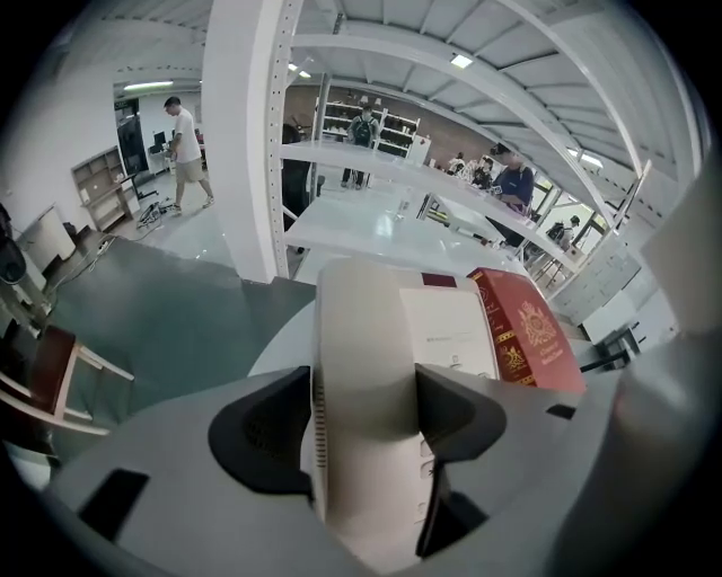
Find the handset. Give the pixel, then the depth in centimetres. [368, 384], 6 centimeters
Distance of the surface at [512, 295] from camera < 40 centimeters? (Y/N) Y
